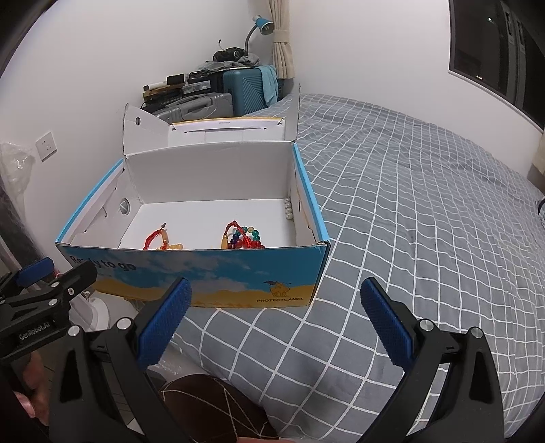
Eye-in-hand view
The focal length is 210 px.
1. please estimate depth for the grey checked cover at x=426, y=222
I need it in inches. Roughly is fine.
14 inches
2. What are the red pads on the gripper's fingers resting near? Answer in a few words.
The pads are blue, not red.
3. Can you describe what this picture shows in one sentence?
A black gripper with blue pads reaches over a bed with a grey checked cover, where an open cardboard box holds a few small beaded items, with bags and a lamp in the background.
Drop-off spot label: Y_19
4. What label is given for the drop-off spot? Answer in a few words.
Y_19
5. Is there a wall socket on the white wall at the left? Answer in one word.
Yes
